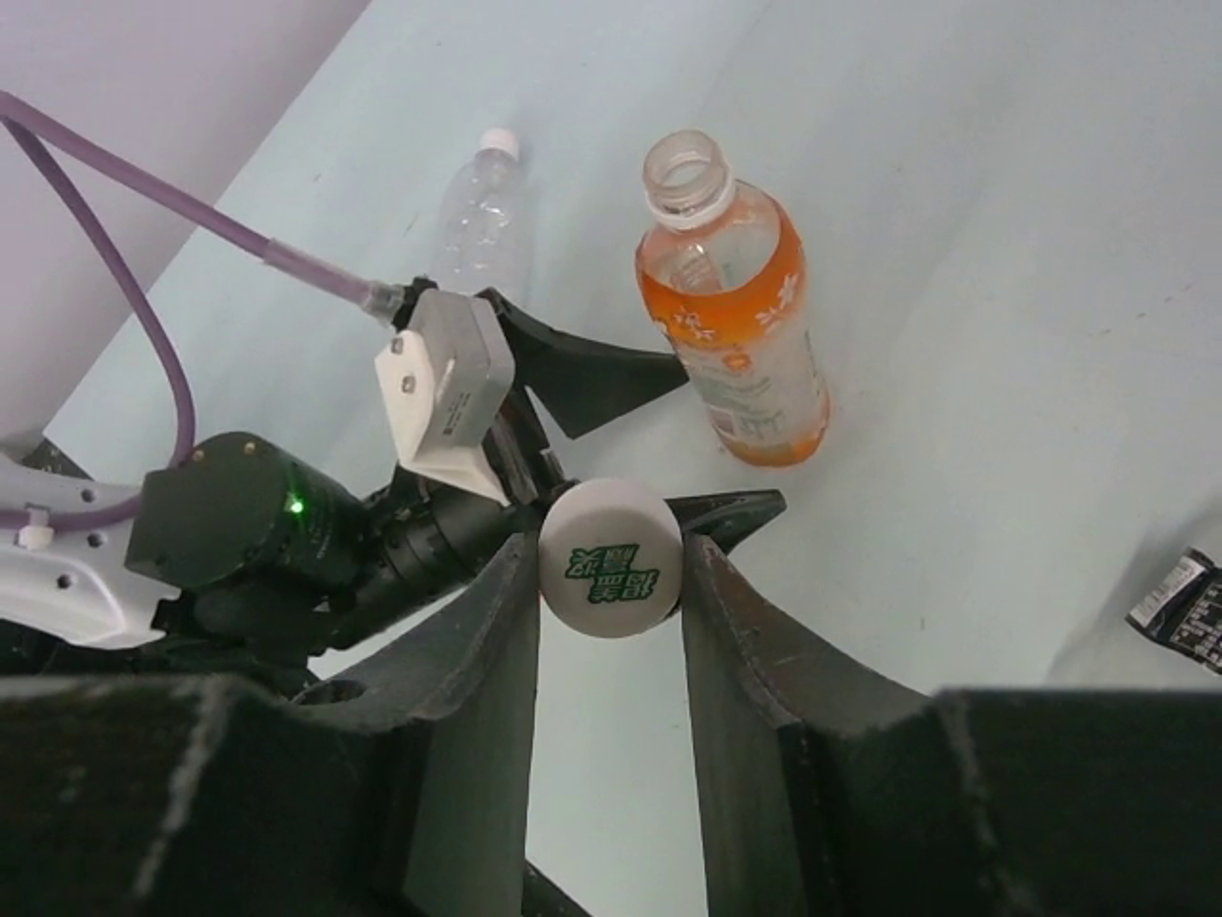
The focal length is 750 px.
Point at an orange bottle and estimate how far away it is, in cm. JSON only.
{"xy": [718, 262], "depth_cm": 26.8}
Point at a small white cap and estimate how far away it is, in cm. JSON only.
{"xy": [499, 138], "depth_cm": 55.1}
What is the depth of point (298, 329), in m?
0.61
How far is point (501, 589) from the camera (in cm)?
10.9
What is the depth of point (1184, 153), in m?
0.42
